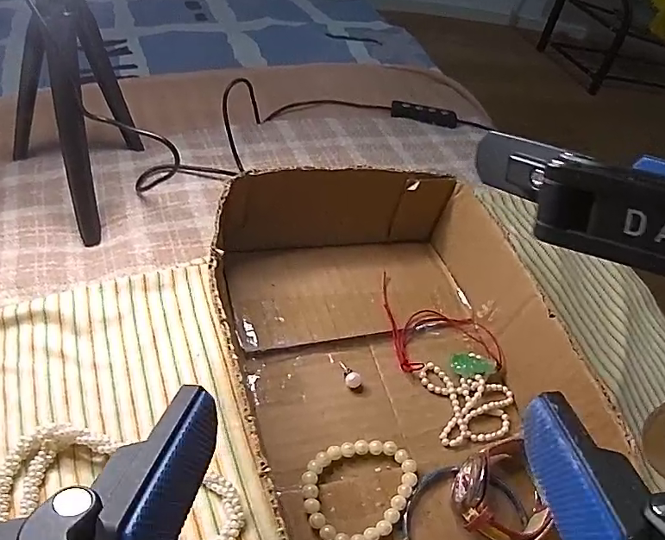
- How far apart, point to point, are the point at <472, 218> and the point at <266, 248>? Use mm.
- Just about 139mm.
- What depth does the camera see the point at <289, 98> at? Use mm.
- Somewhere near 515mm.
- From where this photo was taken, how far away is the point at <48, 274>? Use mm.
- Close to 313mm.
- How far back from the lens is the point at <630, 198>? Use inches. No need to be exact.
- Estimated at 4in.
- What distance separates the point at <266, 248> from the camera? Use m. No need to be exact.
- Its depth is about 0.35m.
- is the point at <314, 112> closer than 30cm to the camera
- no
